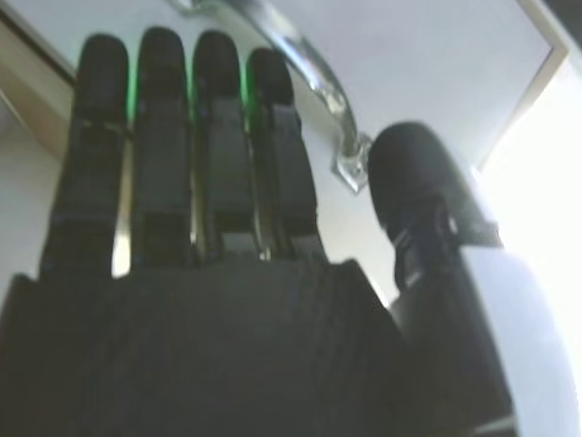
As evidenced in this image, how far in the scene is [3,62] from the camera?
6.77 inches

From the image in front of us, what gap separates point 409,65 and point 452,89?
0.034 m

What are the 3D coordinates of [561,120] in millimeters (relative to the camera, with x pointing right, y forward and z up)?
(378, 534, 137)

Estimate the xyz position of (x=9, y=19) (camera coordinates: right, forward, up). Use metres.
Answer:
(-0.124, 0.175, 0.087)

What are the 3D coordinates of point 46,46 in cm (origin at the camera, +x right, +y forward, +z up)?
(-10.9, 17.9, 7.6)

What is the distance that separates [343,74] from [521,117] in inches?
5.46

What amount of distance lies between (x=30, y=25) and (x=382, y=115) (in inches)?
7.10

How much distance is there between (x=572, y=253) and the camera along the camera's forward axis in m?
0.518

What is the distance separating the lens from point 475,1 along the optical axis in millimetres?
264

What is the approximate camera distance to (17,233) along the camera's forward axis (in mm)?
325

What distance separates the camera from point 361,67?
0.232m

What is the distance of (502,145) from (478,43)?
2.79 inches

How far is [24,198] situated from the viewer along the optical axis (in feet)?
1.084

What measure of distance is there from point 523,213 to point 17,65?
0.531 m

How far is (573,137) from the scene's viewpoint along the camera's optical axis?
0.539 m

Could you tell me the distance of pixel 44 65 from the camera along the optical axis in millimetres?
177

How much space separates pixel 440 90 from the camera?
0.249m
